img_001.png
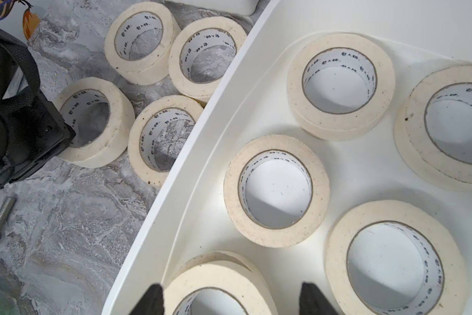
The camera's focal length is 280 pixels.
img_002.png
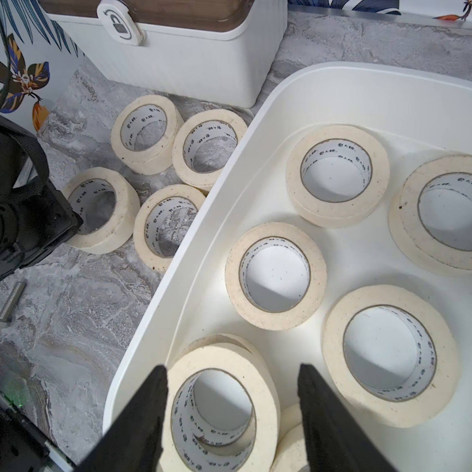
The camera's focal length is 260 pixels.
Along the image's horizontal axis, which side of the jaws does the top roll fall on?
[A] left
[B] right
[B] right
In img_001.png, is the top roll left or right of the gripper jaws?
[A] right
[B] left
[A] right
